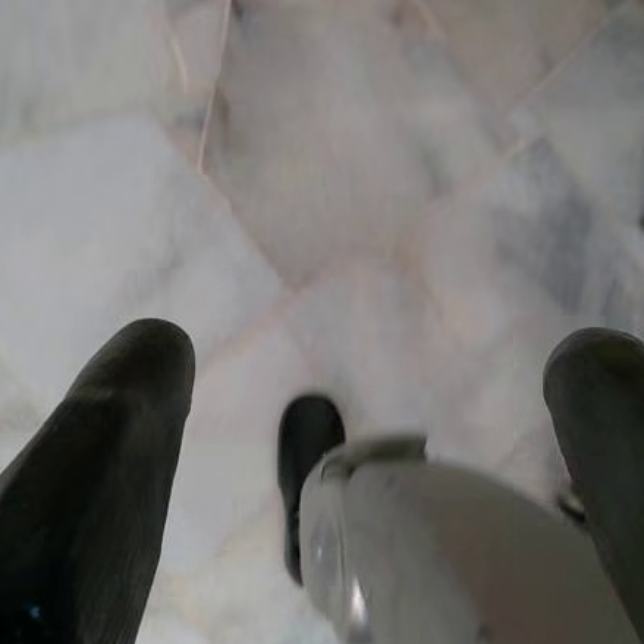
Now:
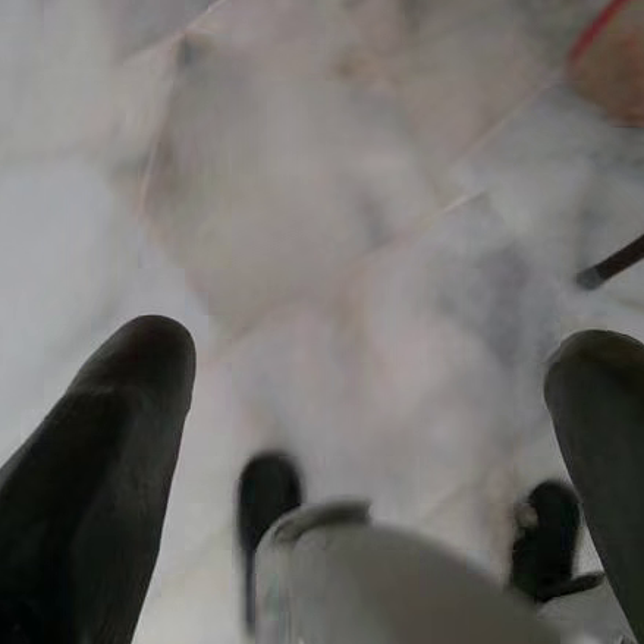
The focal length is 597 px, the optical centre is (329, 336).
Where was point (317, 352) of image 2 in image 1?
[378, 303]
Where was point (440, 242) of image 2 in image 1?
[500, 189]
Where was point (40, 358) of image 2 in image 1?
[107, 314]
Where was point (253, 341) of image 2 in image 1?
[313, 292]
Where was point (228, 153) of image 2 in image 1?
[283, 105]
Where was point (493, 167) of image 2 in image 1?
[552, 111]
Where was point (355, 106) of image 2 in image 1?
[409, 53]
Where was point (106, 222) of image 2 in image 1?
[166, 179]
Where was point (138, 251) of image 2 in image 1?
[198, 207]
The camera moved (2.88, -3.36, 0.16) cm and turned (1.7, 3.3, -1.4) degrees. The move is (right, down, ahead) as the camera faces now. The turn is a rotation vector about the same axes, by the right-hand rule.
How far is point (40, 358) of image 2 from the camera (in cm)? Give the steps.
In image 1: (107, 314)
Lens distortion: small
Corrected for the turn = (107, 314) rotated by (-1.7, -3.3, 1.4) degrees = (68, 325)
Disparity in y = 325 - 358 = -33 px
Pixels from centre = 325 - 336 = -11 px
Depth = (focal length * move down - pixels from centre * move ahead) / disparity = (597 * (-3.36) - (-11) * 0.16) / (-33) = (-2005.92 - (-1.76)) / (-33) = -2004.16 / (-33) = 60.7 cm
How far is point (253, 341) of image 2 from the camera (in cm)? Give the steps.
In image 1: (313, 292)
Lens distortion: small
Corrected for the turn = (313, 292) rotated by (-1.7, -3.3, 1.4) degrees = (279, 309)
Disparity in y = 309 - 341 = -32 px
Pixels from centre = 309 - 336 = -27 px
Depth = (focal length * move down - pixels from centre * move ahead) / disparity = (597 * (-3.36) - (-27) * 0.16) / (-32) = (-2005.92 - (-4.32)) / (-32) = -2001.6 / (-32) = 62.5 cm
